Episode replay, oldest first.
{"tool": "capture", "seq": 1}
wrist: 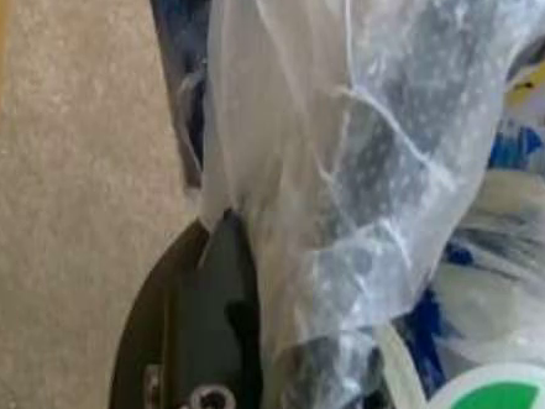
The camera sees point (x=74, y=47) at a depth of six hundred fifty-one millimetres.
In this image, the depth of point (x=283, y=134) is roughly one hundred twenty-four millimetres.
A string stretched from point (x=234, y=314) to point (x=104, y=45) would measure six hundred six millimetres.
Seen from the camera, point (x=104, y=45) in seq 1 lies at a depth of six hundred seventy-eight millimetres.
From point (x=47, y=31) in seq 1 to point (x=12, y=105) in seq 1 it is one hundred millimetres.
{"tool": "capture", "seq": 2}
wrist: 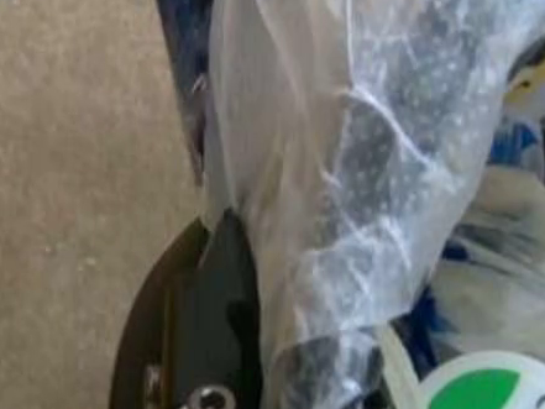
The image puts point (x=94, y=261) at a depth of four hundred seventy millimetres.
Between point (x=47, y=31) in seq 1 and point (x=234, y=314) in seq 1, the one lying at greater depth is point (x=47, y=31) in seq 1.
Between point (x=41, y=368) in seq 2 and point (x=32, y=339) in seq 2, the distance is nineteen millimetres.
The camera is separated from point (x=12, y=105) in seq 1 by five hundred seventy-three millimetres.
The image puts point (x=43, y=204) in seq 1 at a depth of five hundred thirty-nine millimetres.
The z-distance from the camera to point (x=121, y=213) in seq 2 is four hundred ninety-five millimetres.
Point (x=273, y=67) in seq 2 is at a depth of one hundred twenty-four millimetres.
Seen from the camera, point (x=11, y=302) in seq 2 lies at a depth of four hundred thirty-four millimetres.
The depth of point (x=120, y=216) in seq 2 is four hundred ninety-three millimetres.
